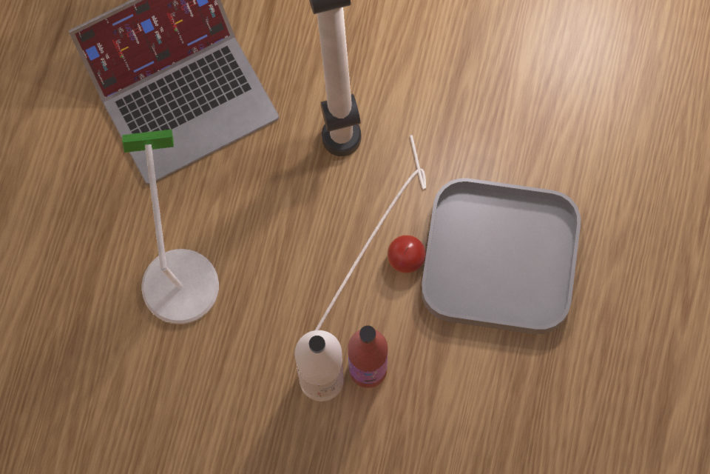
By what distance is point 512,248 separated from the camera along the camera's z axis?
11.785ft

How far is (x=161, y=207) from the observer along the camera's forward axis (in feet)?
11.899

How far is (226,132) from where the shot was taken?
3660 millimetres

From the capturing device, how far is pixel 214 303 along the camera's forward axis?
355.8cm

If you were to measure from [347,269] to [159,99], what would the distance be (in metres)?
0.535

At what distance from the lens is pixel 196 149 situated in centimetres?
365.0

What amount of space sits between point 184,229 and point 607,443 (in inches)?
37.53

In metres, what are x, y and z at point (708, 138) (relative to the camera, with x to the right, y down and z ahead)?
(0.733, -0.204, 3.660)

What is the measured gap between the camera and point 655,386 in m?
3.510

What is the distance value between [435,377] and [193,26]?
882mm

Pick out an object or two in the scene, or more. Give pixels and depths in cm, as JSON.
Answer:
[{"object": "bottle", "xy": [367, 357], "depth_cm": 331.2}]

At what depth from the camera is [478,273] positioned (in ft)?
11.736

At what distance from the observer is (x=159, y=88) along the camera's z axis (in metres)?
3.690

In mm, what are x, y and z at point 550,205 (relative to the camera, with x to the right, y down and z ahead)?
(400, -64, 3618)

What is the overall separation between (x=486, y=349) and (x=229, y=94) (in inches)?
29.66
